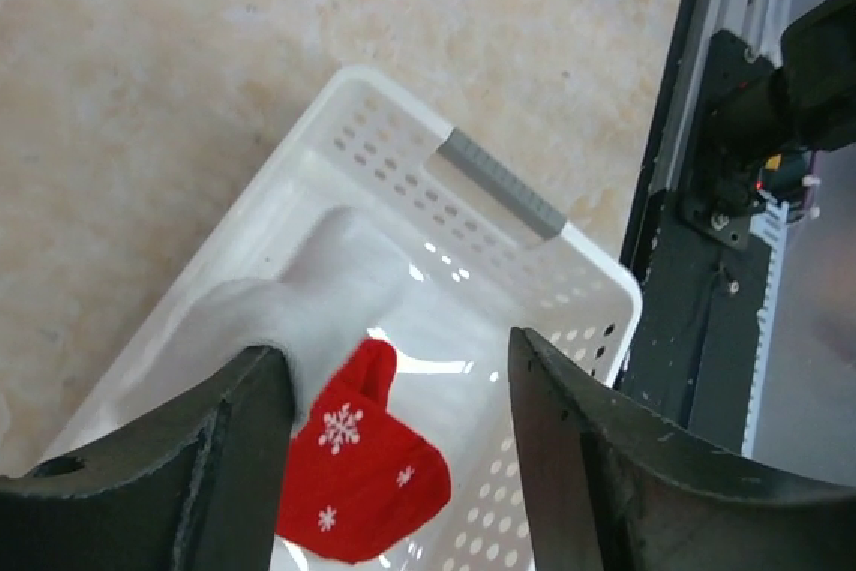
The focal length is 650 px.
Question: am i left of the red snowflake sock
Return a boolean.
Answer: false

Question: What's the approach distance from the fingertips to the red snowflake sock? Answer in a sentence.
Answer: In the pointing direction, the distance still to close between the jaws and the red snowflake sock is 42 millimetres.

